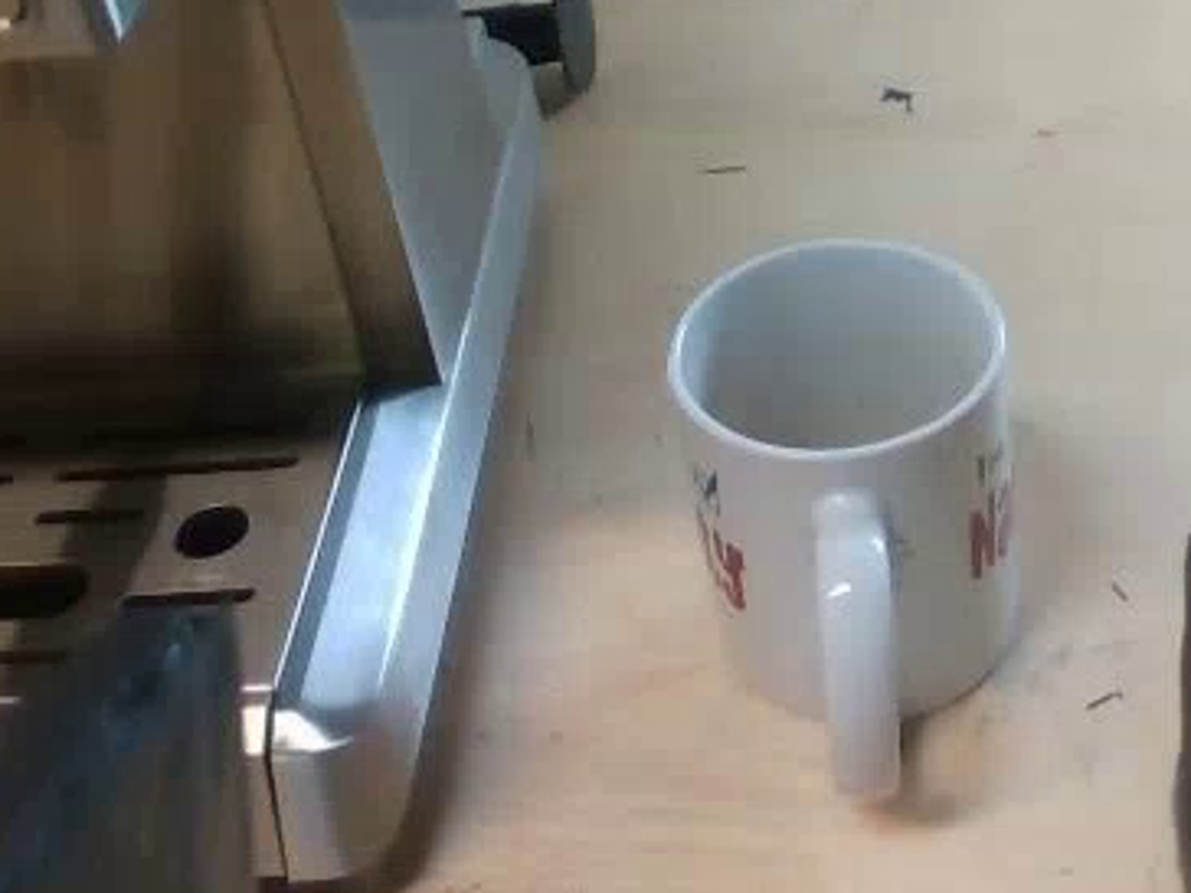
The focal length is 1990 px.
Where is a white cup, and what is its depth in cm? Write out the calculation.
Position in the image: (839, 374)
Edge pixels: (832, 242), (857, 798)
Span in the image = sqrt((857 - 832)**2 + (798 - 242)**2) = 557 px
True span ~ 13.9 cm
Depth = focal length * true span / span in the image = 1990 * 13.9 / 557 = 49.7 cm
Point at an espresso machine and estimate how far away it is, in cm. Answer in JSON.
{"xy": [67, 155], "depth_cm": 50.9}
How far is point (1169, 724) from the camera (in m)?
0.49
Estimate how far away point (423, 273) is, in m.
0.54
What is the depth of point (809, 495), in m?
0.46
